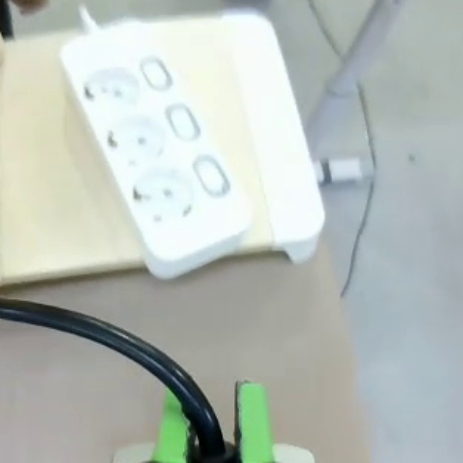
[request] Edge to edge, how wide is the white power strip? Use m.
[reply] Probably around 0.07 metres.
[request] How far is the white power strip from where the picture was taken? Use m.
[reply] Estimated at 0.32 metres.
